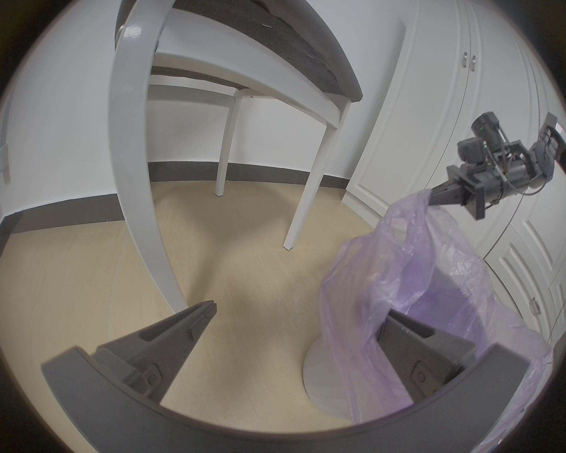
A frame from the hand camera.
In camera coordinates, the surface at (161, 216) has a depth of 41.0 centimeters.
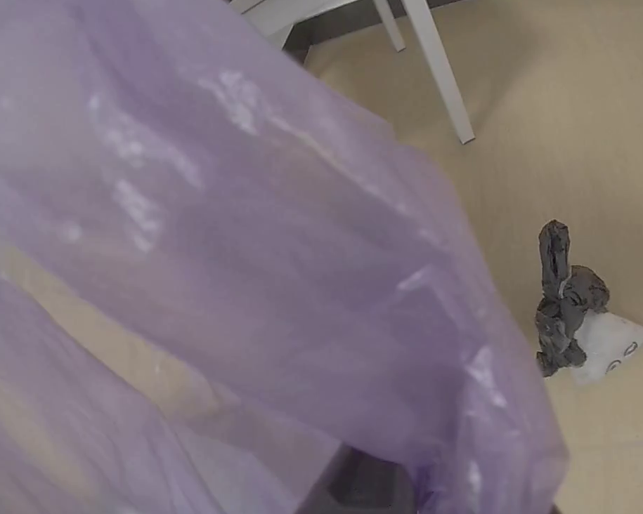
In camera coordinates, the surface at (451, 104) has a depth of 51.4 centimeters.
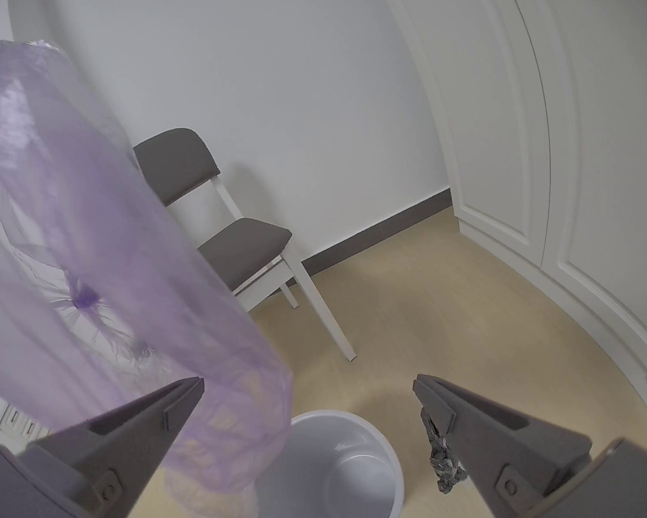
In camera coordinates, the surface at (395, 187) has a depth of 93.2 centimeters.
